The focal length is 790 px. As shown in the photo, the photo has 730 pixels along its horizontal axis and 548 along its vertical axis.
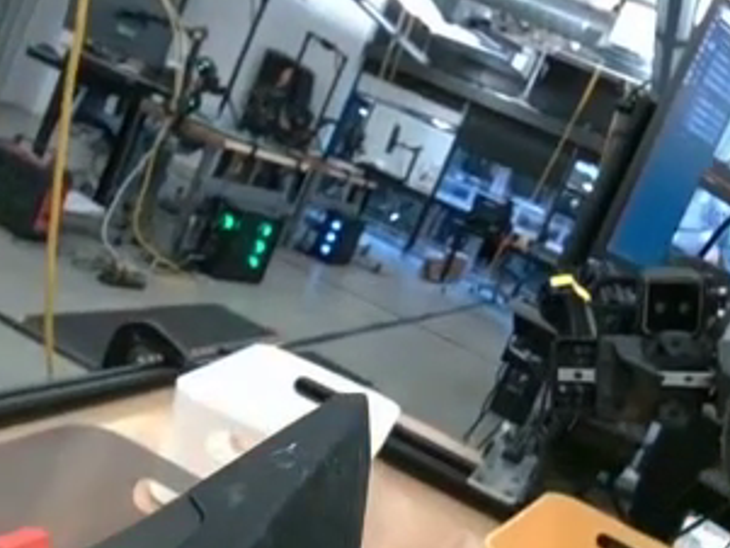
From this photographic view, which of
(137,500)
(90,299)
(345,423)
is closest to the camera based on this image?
(345,423)

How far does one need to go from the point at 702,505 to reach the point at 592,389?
0.535 meters

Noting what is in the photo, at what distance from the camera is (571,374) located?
585mm

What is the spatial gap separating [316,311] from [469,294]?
1.174 metres

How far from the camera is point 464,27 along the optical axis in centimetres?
546.1

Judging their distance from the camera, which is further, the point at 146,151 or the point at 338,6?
the point at 338,6

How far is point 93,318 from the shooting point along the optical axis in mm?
3321

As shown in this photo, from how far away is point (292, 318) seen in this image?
439.4 centimetres

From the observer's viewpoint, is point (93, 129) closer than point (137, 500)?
No

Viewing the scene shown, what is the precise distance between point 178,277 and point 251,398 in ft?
12.583

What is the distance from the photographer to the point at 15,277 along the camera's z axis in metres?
3.449

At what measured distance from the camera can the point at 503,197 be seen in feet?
17.529

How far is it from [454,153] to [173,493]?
16.810 feet

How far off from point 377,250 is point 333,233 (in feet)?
1.093

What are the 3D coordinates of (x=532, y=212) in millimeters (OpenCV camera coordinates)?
(1149, -422, 5296)

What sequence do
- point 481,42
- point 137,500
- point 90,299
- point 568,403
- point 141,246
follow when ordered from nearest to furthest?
point 137,500 → point 568,403 → point 90,299 → point 141,246 → point 481,42

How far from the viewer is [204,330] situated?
367.3 cm

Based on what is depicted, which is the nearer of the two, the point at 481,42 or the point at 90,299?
the point at 90,299

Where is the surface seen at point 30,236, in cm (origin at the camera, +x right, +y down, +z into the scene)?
(-160.0, -17.7, 403.7)

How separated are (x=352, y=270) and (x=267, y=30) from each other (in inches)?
68.78

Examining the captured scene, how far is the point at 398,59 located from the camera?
5558mm

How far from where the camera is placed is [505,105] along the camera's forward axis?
17.483 feet

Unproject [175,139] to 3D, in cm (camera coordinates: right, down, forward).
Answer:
(-105.2, -75.9, 465.5)
